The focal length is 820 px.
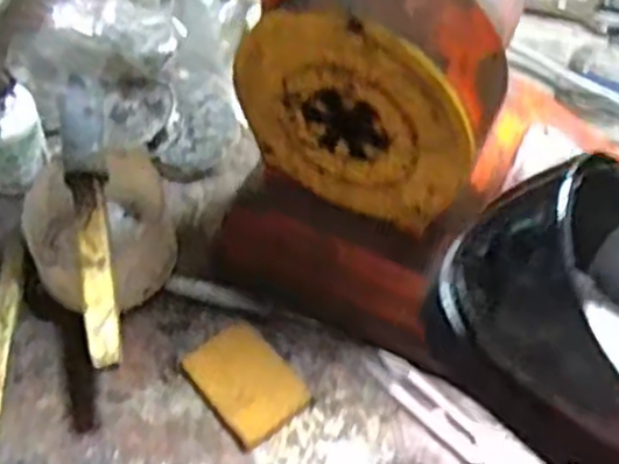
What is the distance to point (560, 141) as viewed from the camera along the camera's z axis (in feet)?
1.709

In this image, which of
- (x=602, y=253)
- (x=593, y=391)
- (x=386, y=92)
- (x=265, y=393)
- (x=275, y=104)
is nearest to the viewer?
(x=593, y=391)

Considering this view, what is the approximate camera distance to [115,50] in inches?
22.98

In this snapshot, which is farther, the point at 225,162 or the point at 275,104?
the point at 225,162

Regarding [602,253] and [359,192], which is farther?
[359,192]

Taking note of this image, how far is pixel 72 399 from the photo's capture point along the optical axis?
504 mm

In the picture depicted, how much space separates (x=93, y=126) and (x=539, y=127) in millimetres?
283

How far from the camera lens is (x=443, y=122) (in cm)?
38.5

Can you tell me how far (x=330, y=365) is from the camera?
522mm

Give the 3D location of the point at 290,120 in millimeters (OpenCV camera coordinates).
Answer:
(-10, -59, 432)

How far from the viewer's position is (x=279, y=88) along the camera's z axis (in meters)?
0.419

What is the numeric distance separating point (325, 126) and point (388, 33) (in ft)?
0.254

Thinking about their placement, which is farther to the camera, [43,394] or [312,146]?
[43,394]

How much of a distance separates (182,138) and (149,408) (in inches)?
7.92

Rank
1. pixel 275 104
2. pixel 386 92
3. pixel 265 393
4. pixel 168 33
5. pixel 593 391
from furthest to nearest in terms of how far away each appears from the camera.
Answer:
pixel 168 33 > pixel 265 393 > pixel 275 104 > pixel 386 92 > pixel 593 391

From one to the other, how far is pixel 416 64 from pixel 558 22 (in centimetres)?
37.7

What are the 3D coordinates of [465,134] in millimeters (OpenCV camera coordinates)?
(74, -46, 386)

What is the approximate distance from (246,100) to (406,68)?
0.105 m

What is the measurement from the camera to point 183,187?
59.5cm

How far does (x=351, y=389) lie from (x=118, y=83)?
11.55 inches

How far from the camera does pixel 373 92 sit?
0.389m

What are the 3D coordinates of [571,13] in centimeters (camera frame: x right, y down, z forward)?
(22.5, -18.7, 69.7)

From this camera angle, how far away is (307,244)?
486 mm
